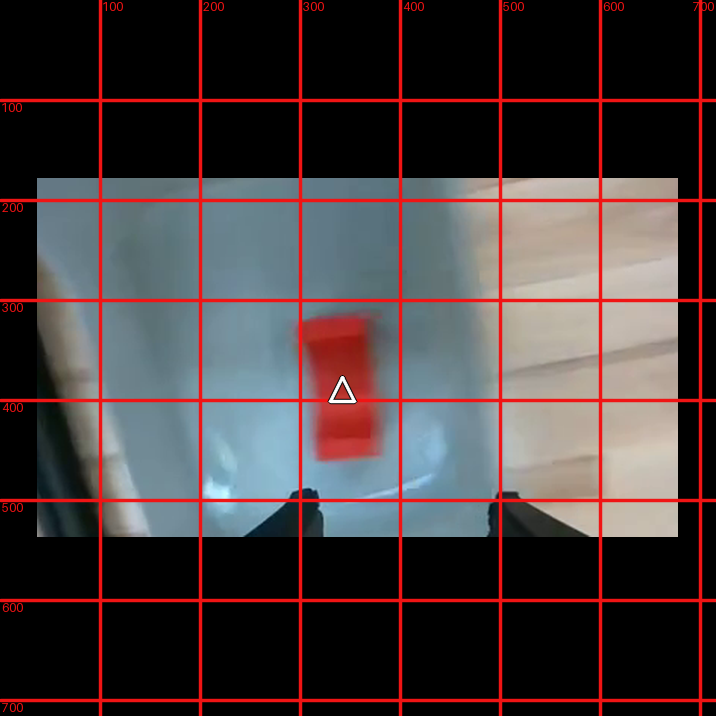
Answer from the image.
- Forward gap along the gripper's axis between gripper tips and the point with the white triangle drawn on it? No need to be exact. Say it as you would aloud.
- Twelve centimetres
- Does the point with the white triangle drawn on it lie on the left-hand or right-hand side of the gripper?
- Left
